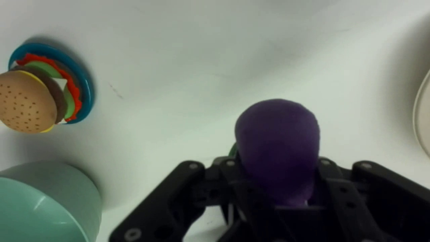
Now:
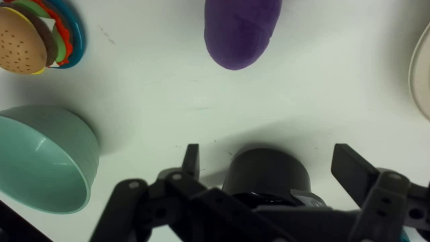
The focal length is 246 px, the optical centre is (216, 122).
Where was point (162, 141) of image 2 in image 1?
hidden
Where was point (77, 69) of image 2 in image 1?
[83, 123]
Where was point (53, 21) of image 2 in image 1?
[65, 80]
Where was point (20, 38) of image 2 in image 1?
[32, 100]
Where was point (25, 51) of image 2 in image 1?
[36, 112]
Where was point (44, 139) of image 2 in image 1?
[44, 198]
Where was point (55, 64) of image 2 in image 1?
[63, 120]
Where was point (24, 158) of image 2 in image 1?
[20, 219]
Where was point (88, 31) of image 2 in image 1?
[97, 87]
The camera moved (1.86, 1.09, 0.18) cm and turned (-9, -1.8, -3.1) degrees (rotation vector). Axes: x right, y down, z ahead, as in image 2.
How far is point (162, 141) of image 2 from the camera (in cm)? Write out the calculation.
Same point in image 1: hidden, so can't triangulate
Depth ≈ 35.9 cm
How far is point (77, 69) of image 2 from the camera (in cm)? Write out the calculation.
Same point in image 1: (83, 123)
Lens distortion: small
Corrected for the turn = (83, 123) rotated by (9, 1.8, 3.1) degrees = (92, 77)
Shift in x = 92 - 77 = 15 px
Pixels from centre = 92 - 216 = -124 px
Depth = (focal length · move right - pixels from centre · move ahead) / shift = (246 · 1.86 - (-124) · 0.18) / 15 = (457.56 - (-22.32)) / 15 = 479.88 / 15 = 32.0 cm
